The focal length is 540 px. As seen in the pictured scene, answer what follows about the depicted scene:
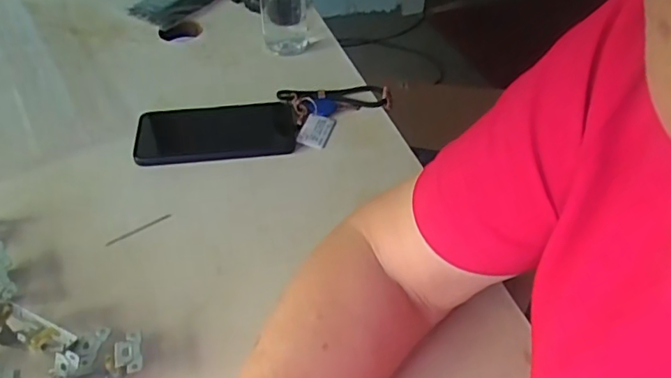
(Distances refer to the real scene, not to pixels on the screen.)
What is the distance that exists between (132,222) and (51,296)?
0.091 m

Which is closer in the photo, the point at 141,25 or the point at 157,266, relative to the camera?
the point at 157,266

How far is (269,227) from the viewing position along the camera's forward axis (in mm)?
512

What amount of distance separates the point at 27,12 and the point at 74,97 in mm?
167

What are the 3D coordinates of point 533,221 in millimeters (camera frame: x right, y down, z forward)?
(112, 18, 306)

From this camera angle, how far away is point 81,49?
70.4 cm

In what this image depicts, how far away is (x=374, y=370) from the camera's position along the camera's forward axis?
36.9 cm

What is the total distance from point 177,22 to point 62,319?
46.5 centimetres

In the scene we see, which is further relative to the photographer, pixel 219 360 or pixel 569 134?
pixel 219 360

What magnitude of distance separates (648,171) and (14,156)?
57.0cm

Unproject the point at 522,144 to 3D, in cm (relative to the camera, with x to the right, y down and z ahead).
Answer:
(10.1, -2.4, 29.4)

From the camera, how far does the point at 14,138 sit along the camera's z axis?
22.71 inches

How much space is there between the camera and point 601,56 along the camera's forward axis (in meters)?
0.253

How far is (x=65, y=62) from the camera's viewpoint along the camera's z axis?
0.679 metres

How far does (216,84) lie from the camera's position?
2.404ft

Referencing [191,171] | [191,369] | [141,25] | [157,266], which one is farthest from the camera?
[141,25]

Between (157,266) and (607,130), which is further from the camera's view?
(157,266)

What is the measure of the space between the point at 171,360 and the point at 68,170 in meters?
0.263

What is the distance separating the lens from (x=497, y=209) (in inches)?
12.30

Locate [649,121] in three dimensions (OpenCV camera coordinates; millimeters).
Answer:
(139, -30, 240)

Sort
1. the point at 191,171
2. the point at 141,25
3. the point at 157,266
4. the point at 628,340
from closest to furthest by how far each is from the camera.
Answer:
1. the point at 628,340
2. the point at 157,266
3. the point at 191,171
4. the point at 141,25

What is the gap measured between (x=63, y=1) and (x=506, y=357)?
75.2 cm

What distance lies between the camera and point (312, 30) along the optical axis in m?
0.749
